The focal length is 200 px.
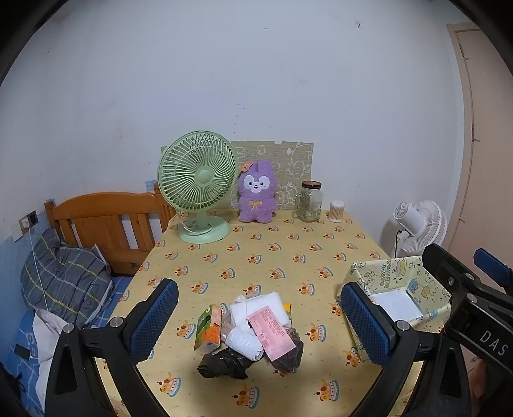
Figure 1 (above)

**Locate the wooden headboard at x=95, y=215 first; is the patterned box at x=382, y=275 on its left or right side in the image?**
right

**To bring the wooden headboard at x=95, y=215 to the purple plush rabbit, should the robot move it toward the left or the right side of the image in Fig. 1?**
right

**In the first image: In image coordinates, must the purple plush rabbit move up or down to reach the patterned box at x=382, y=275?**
down

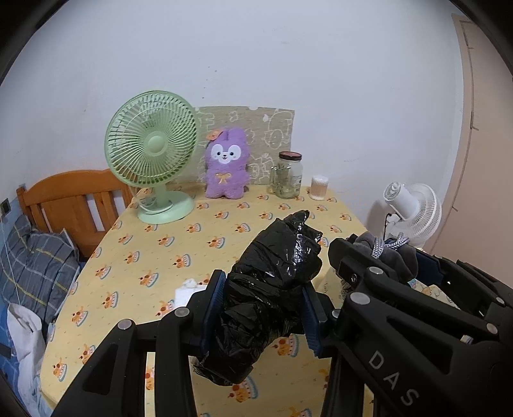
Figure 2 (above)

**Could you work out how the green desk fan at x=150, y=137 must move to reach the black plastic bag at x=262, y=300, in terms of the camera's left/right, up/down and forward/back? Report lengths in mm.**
right: 213 millimetres, down: 207 millimetres, back: 226 millimetres

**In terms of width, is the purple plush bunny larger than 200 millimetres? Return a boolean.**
false

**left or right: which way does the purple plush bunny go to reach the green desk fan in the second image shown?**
left

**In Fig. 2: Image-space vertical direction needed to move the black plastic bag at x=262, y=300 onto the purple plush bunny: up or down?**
up

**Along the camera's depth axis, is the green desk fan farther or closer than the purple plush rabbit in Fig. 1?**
closer

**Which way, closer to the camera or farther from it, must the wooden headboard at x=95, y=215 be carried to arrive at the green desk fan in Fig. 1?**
closer

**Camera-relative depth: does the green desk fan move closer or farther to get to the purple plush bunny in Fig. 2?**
farther

